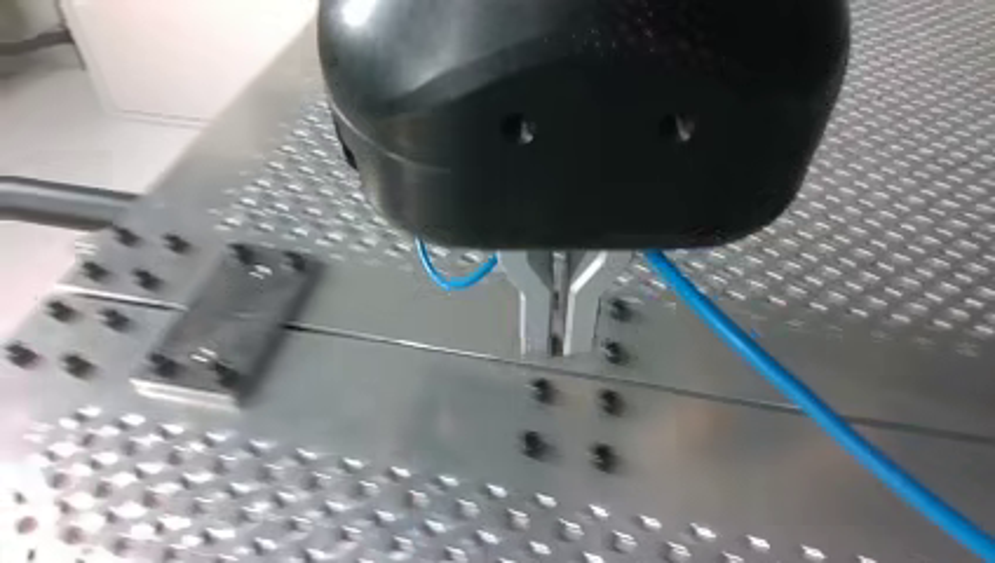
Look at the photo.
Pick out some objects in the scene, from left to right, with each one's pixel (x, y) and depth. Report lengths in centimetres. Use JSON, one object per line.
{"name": "black bolt", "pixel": [19, 355], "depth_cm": 33.2}
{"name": "black bolt", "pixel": [59, 310], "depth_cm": 35.2}
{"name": "black bolt", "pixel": [76, 364], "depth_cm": 32.9}
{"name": "black bolt", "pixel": [111, 317], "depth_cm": 34.7}
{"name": "black bolt", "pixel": [141, 277], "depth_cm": 36.8}
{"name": "black bolt", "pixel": [160, 364], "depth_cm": 32.0}
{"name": "black bolt", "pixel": [174, 242], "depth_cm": 38.8}
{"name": "black bolt", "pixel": [240, 252], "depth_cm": 37.8}
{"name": "metal plate", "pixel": [357, 449], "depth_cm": 29.8}
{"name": "blue cable", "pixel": [447, 282], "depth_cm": 37.2}
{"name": "black bolt", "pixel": [533, 444], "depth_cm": 29.7}
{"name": "black bolt", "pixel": [543, 390], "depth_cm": 31.8}
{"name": "black bolt", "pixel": [604, 456], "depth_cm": 29.5}
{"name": "black bolt", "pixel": [611, 402], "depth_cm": 31.4}
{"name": "black bolt", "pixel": [611, 350], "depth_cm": 33.6}
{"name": "black bolt", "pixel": [618, 308], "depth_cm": 35.9}

